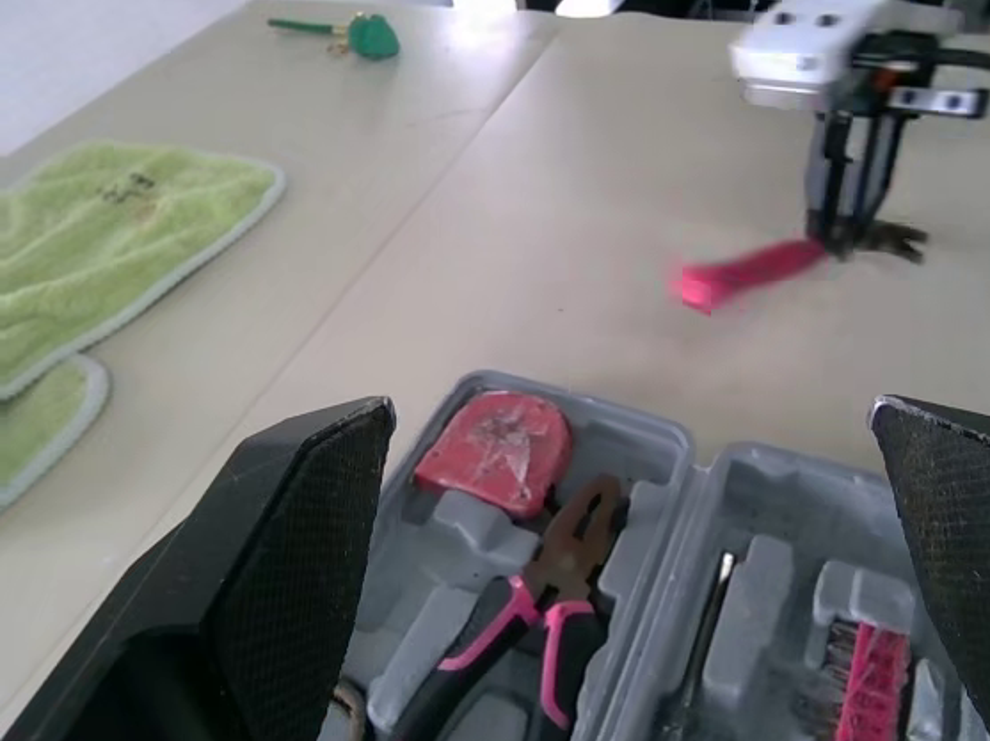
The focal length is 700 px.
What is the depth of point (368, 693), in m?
0.25
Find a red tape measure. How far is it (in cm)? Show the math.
Pixel: (496, 446)
Endpoints: (445, 428), (562, 470)
Size in the image = sqrt((562 - 445)**2 + (470 - 428)**2) = 124 px
True size ~ 5.8 cm
Depth = focal length * true size / size in the image = 700 * 5.8 / 124 = 32.7 cm
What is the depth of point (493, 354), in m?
0.38
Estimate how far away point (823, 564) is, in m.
0.28
